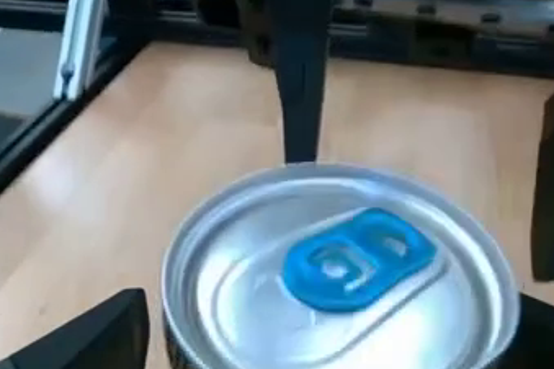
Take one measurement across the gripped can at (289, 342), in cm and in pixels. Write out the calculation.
Physical span ≈ 4.7 cm
Endpoints: (167, 342), (509, 342)
Apparent span = 509 - 167 = 342 px
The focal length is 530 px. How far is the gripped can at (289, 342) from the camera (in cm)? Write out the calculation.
Distance = focal length · physical span / apparent span = 530 · 4.7 / 342 = 7.3 cm
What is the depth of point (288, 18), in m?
0.152
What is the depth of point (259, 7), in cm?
16.3
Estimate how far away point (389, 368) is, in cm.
7.0
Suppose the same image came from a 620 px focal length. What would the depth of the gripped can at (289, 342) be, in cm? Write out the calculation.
Distance = focal length · physical span / apparent span = 620 · 4.7 / 342 = 8.5 cm
